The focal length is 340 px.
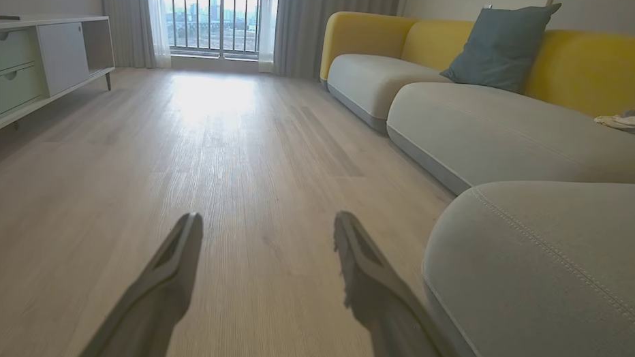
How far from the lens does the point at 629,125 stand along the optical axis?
1.14 metres

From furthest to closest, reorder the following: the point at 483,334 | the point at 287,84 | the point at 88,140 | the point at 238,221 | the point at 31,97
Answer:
the point at 287,84 > the point at 88,140 > the point at 31,97 > the point at 238,221 > the point at 483,334

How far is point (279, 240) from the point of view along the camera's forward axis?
98.2 centimetres

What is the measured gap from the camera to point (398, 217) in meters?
1.20

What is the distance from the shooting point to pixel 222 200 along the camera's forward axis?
113.6cm

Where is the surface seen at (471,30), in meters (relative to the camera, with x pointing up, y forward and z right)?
(0.825, 1.970, 0.851)

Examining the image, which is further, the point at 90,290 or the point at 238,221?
the point at 238,221

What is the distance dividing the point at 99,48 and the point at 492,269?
7.657 ft

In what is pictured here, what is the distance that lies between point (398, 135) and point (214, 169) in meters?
0.93

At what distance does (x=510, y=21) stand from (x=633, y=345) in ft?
5.72

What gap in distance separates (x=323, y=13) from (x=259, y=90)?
1.25 metres

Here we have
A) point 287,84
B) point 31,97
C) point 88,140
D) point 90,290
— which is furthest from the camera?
point 287,84

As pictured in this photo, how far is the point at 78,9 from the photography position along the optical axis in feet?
7.52

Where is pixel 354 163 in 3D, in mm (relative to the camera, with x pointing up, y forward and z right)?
(67, 1580, 165)

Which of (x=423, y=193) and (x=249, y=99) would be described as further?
(x=249, y=99)

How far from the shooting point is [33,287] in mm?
684

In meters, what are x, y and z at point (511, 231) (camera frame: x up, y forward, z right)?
(-0.085, 0.564, 0.305)

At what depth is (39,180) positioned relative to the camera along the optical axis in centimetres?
108.3

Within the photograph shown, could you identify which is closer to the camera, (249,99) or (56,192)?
(56,192)

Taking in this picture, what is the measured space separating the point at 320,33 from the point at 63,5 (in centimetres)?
224.0

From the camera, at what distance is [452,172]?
4.395 ft

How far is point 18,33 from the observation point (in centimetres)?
116.1

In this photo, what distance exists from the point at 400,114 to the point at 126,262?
139.2 cm
